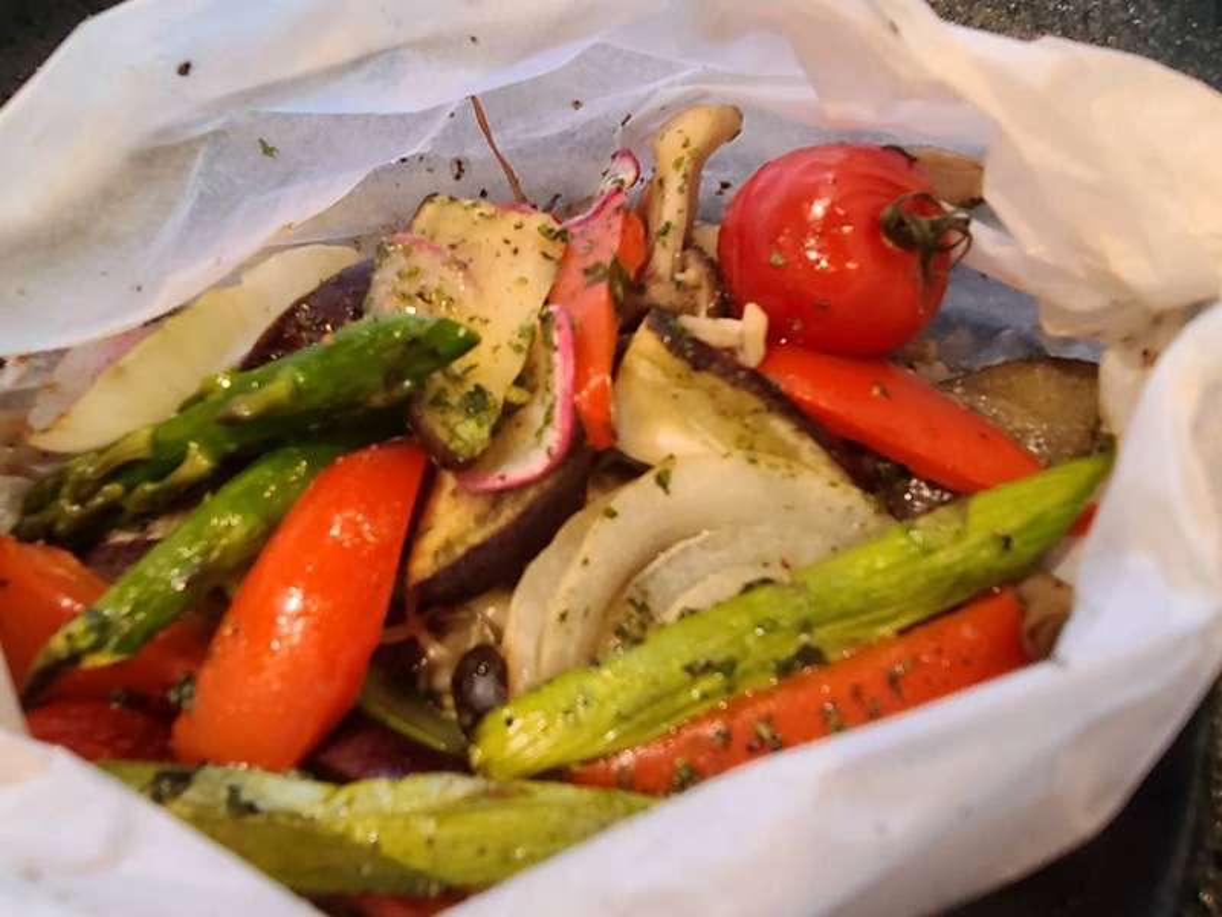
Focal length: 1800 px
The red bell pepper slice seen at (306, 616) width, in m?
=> ~0.017 metres
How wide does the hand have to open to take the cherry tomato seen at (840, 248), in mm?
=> ~30 millimetres
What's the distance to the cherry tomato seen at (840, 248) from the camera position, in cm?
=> ~23.4 centimetres
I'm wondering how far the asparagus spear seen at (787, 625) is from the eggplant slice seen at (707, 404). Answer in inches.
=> ~1.3 inches
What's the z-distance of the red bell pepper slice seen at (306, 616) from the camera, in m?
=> ~0.216 metres
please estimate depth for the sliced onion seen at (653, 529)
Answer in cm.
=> ~22.5 centimetres
